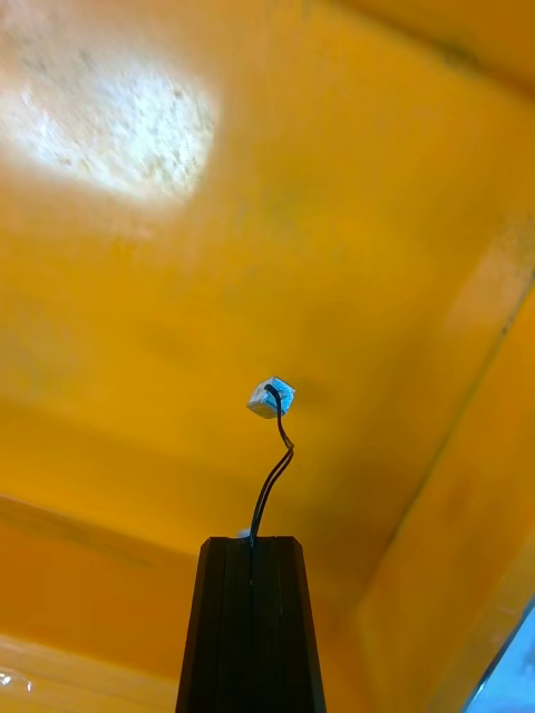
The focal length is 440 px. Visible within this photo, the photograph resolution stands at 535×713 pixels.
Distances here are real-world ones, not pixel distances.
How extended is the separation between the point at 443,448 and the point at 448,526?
3.9 cm

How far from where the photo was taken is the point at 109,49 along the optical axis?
0.17 meters

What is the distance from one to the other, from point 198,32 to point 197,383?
5.88 inches

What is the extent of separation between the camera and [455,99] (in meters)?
0.18

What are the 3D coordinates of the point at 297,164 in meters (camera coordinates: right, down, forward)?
(0.017, -0.078, 0.189)

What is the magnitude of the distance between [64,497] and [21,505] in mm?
22

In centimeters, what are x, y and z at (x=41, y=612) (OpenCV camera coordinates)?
(-9.0, 11.2, 18.1)

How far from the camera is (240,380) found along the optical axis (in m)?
0.21

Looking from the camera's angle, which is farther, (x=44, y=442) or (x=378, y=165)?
(x=44, y=442)

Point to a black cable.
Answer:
[263,496]

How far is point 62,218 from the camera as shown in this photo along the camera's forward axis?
0.19 m

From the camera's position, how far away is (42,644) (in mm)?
170

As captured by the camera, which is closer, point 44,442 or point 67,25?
point 67,25

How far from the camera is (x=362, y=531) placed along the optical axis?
23.4 centimetres

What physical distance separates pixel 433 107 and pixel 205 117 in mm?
97

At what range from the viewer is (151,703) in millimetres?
176

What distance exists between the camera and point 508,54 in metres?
0.18
